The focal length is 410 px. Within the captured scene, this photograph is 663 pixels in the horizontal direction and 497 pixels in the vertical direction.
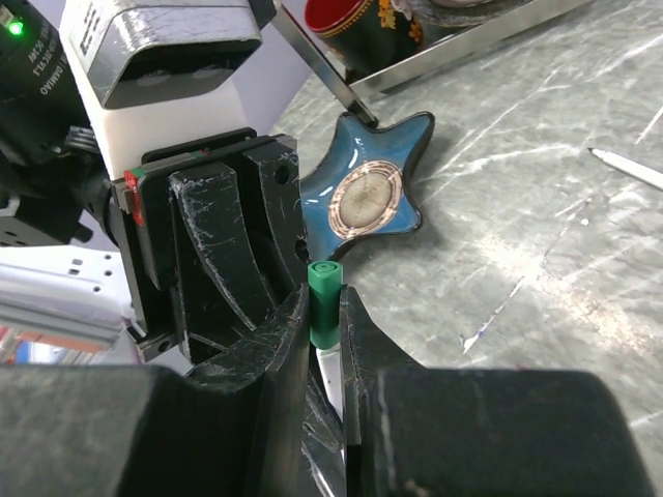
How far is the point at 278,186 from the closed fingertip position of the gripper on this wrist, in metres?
0.046

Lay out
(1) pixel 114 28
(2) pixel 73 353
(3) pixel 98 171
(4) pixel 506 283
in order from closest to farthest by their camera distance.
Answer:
(1) pixel 114 28 < (3) pixel 98 171 < (4) pixel 506 283 < (2) pixel 73 353

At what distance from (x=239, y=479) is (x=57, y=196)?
222 mm

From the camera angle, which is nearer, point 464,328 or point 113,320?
point 464,328

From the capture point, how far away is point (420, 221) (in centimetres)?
38.3

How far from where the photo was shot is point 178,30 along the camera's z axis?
0.102m

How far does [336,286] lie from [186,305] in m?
0.067

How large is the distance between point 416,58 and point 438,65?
0.029 m

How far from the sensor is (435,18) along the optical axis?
0.480 m

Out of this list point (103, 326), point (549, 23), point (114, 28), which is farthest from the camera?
point (103, 326)

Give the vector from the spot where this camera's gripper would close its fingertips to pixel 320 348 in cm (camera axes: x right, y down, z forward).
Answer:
(-0.2, 1.9, 0.1)

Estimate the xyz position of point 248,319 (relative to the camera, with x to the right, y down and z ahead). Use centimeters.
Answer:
(-3.4, 2.7, 15.3)

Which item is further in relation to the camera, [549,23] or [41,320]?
[41,320]

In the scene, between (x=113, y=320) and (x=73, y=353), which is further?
(x=73, y=353)

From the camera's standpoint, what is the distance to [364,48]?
47.3cm

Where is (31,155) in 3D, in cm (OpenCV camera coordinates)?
(-13.1, -3.9, 17.2)

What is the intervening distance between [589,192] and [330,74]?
11.69 inches

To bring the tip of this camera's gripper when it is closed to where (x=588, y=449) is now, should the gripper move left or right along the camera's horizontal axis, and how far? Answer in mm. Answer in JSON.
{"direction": "right", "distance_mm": 24}

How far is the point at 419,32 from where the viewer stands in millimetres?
495

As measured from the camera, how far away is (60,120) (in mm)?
168

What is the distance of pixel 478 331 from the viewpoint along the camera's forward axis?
34.9cm

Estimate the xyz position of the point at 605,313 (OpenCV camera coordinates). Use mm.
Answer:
(196, 49, 297)

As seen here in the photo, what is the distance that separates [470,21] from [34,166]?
1.454 feet

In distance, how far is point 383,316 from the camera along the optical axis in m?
0.414

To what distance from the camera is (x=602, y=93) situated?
1.195 ft

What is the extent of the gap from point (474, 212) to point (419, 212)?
0.057 m

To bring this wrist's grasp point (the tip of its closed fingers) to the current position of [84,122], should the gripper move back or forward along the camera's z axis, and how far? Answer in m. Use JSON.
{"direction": "forward", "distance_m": 0.026}
